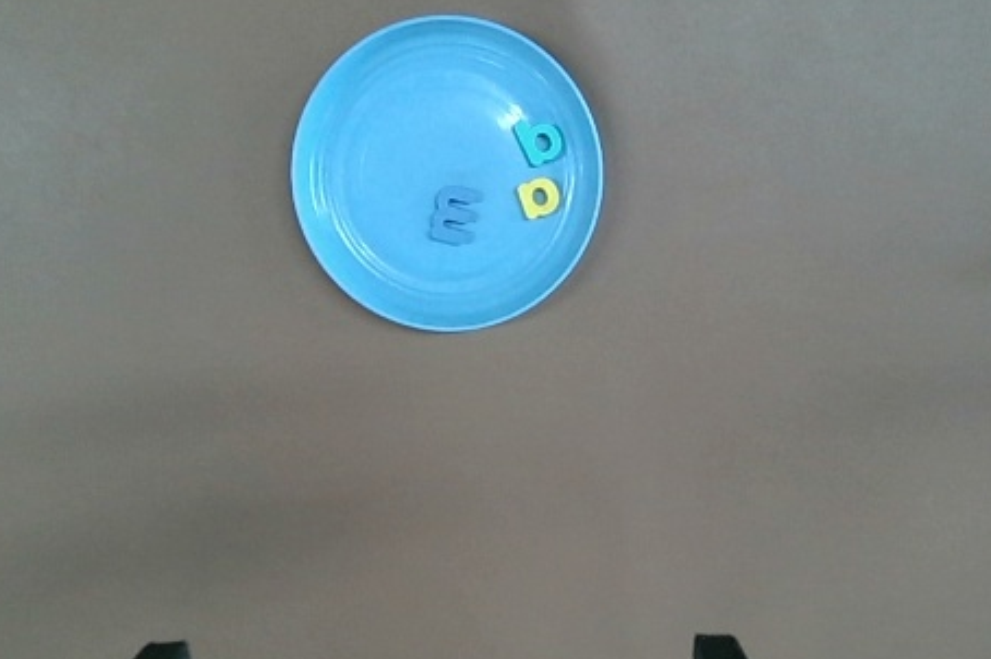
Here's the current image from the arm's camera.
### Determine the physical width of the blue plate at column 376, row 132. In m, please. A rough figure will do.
0.20 meters.

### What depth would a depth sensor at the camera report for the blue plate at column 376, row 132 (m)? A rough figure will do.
0.55 meters.

